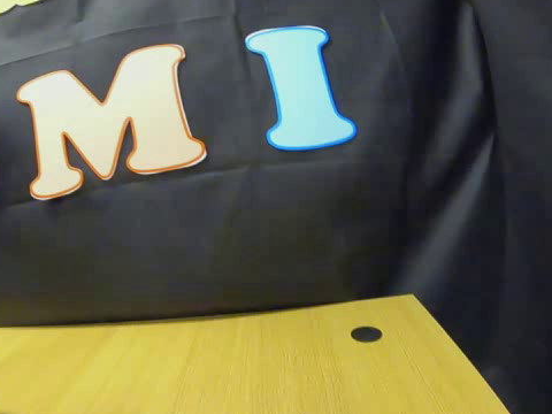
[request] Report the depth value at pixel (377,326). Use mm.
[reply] 634 mm
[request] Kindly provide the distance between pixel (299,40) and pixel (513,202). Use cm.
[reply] 60.6 cm
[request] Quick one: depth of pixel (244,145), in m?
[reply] 0.703 m
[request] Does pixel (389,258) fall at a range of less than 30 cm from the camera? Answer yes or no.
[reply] no
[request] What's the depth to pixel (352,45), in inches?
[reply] 28.3 in
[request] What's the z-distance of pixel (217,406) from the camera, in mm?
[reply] 436 mm
